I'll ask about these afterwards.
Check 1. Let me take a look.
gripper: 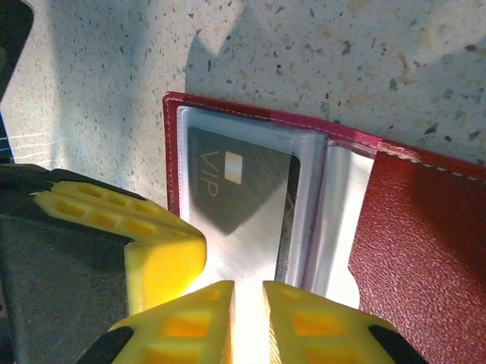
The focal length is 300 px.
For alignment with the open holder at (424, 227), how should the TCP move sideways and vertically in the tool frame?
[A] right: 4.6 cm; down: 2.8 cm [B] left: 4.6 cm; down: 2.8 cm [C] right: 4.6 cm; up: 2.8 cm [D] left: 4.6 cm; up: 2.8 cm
C

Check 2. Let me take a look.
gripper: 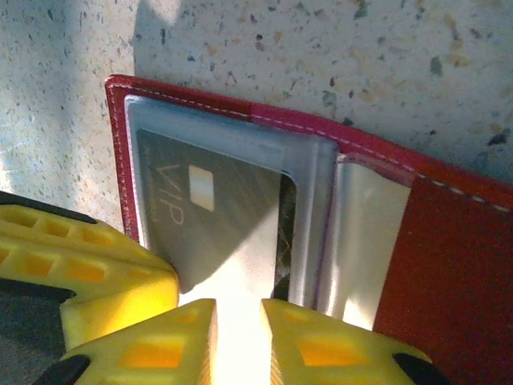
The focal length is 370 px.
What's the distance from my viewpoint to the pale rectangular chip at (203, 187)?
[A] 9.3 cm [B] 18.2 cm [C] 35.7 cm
A

